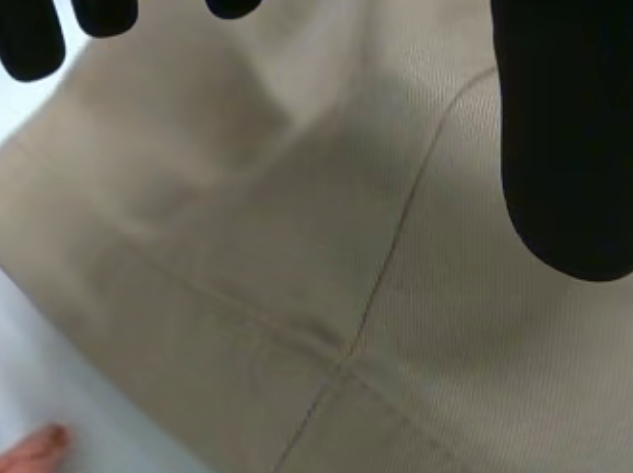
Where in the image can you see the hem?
(179, 299)

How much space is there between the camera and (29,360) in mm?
192

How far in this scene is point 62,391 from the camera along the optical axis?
0.18 m

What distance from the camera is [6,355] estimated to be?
0.644ft

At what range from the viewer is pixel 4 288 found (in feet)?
0.71

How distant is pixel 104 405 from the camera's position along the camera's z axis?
0.574ft

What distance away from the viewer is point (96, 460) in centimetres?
16.5

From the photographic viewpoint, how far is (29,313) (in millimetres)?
206
